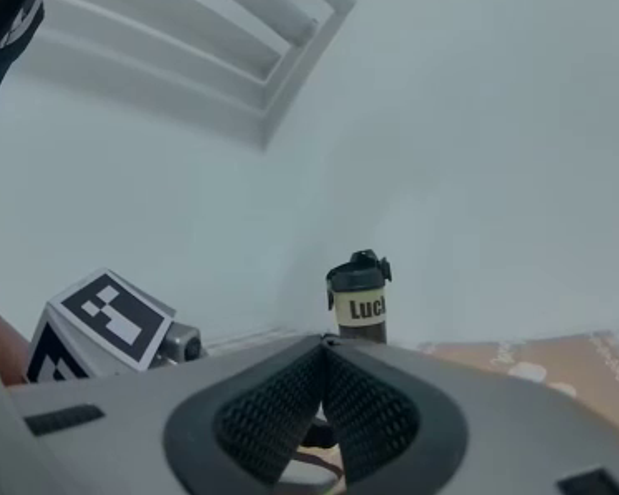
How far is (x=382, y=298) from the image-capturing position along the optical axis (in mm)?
388

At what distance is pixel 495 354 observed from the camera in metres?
0.395

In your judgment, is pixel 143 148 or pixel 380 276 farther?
pixel 143 148

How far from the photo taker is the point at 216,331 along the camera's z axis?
2.565 ft

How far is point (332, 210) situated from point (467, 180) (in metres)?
0.385

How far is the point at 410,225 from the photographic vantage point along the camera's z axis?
58.3cm

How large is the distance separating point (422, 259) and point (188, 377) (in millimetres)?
579

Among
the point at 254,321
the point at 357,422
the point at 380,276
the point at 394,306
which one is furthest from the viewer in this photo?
the point at 254,321

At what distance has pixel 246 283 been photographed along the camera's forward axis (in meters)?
0.870

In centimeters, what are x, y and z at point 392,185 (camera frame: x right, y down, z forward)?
(21.5, -15.9, 61.2)

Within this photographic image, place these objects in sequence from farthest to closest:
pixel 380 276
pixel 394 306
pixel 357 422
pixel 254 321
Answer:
pixel 254 321, pixel 394 306, pixel 380 276, pixel 357 422

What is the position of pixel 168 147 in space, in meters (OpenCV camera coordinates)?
(-0.454, -0.307, 0.701)

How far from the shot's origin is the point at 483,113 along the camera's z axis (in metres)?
0.446

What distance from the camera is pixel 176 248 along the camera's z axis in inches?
28.09

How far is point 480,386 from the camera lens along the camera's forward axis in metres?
0.066

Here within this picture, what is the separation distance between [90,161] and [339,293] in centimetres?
72.6

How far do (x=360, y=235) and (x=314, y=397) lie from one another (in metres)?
0.604

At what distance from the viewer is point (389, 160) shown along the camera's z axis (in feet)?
2.022

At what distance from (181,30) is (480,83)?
1.051 metres

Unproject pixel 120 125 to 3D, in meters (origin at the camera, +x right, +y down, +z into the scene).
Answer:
(-0.569, -0.343, 0.592)

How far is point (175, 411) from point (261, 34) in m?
1.256
